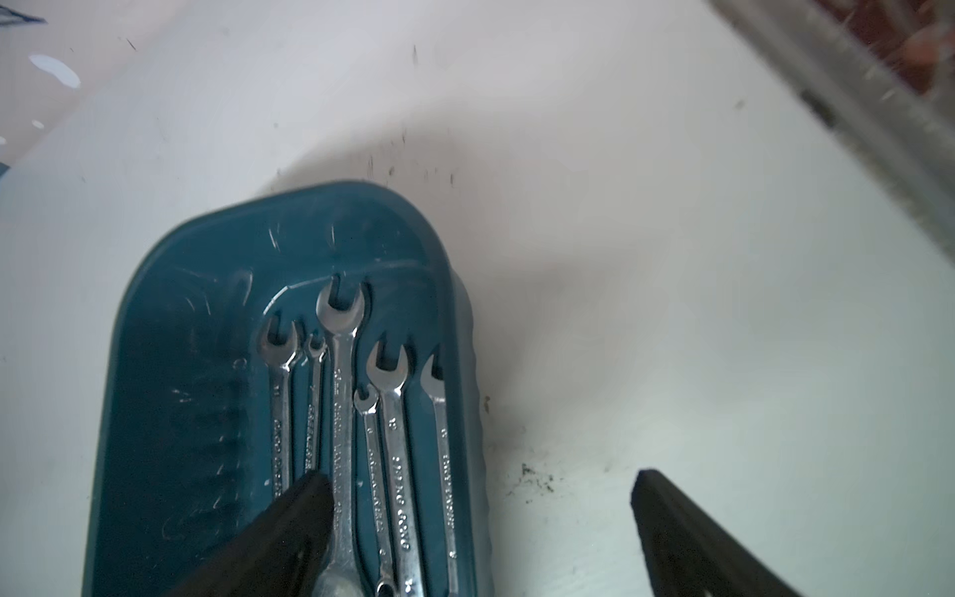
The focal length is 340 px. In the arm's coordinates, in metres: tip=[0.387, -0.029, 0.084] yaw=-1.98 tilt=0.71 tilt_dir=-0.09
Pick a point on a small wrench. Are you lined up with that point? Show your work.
Small wrench: at (280, 355)
Going straight down, the gripper lands at: (517, 437)
Error right in the image ≈ -0.142 m
Error up in the image ≈ 0.038 m
Image right, in the arm's axes = (cos(yaw), sin(yaw)) = (cos(-1.98), sin(-1.98)) = (-0.398, -0.917)
Image up, in the arm's axes = (-sin(yaw), cos(yaw)) = (0.917, -0.398)
Move = error right × image right + error up × image up = -0.142 × (-0.398, -0.917) + 0.038 × (0.917, -0.398) = (0.091, 0.115) m
Target = tip + move = (0.387, -0.029) + (0.091, 0.115) = (0.478, 0.086) m
Length of the move = √(0.091² + 0.115²) = 0.147 m
Lined up (within 0.02 m)? 0.147 ≥ 0.02, so no
